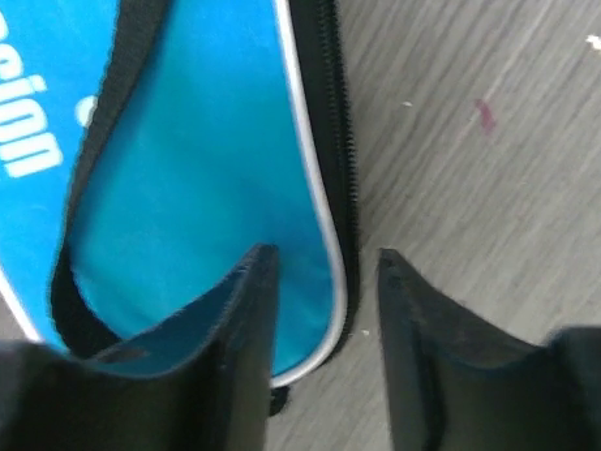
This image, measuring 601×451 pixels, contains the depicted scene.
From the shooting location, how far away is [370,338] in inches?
6.80

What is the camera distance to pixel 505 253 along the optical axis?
0.156 m

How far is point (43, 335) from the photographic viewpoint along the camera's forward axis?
16.9 centimetres

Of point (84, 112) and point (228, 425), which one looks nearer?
point (228, 425)

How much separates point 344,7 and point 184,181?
0.068 metres

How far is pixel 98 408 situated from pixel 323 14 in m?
0.116

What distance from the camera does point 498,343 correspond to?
0.077 m

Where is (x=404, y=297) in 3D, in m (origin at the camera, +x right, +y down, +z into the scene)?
(0.021, 0.014, 0.101)

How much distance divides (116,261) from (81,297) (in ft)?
0.056

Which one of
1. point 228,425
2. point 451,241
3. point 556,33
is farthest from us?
point 451,241

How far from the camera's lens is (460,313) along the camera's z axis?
0.093 metres

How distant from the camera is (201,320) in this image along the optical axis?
0.306 feet

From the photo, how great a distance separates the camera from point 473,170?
0.487ft

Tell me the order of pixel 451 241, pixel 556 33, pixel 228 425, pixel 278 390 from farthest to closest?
pixel 278 390 → pixel 451 241 → pixel 556 33 → pixel 228 425

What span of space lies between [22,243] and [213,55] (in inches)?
3.21

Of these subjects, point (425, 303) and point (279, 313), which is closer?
point (425, 303)

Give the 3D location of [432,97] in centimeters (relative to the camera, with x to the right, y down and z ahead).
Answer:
(3.8, -3.7, 14.3)

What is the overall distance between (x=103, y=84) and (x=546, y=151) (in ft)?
0.420

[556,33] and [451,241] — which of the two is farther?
[451,241]

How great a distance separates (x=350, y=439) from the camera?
18.8 centimetres

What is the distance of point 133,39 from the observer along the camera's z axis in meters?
0.141

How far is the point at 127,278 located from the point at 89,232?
0.70 inches

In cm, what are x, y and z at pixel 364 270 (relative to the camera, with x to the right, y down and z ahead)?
(2.1, 1.4, 16.5)
